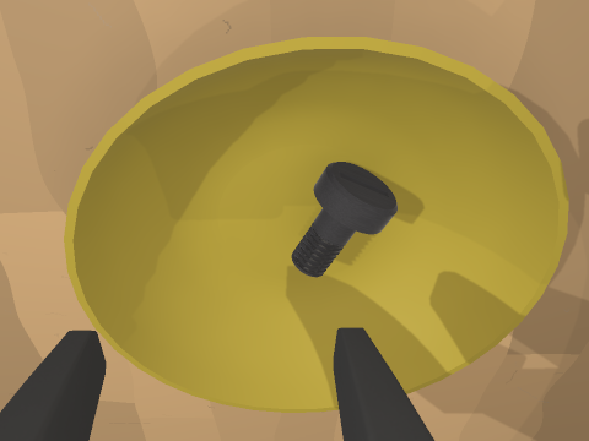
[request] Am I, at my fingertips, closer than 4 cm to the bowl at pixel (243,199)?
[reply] no
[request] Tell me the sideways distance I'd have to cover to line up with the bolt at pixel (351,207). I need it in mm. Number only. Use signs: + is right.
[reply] 44
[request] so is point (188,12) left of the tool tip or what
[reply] yes
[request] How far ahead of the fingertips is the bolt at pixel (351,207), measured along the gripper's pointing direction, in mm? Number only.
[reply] 45
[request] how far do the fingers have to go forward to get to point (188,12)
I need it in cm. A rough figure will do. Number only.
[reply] 8
